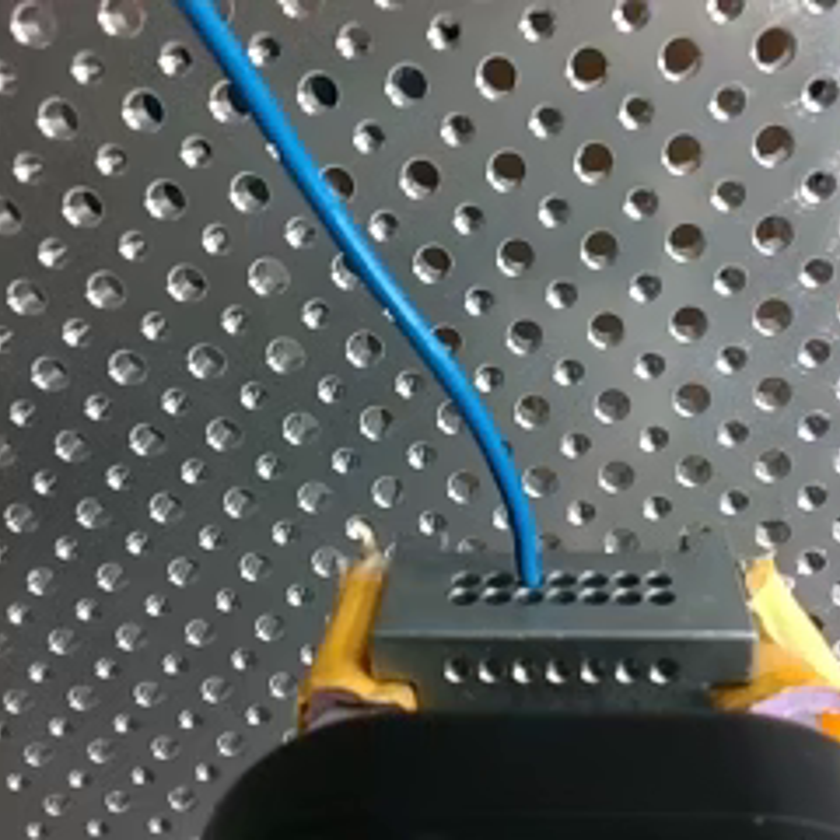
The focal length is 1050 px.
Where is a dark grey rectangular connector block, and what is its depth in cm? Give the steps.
Pixel: (631, 635)
Edges: (375, 636), (745, 619)
Span in pixels = √((745 - 375)² + (636 - 619)²) = 370 px
True span ≈ 4.0 cm
Depth = focal length × true span / span in pixels = 1050 × 4.0 / 370 = 11.4 cm
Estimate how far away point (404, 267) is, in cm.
25.2
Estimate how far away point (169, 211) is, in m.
0.252
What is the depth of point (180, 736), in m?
0.316
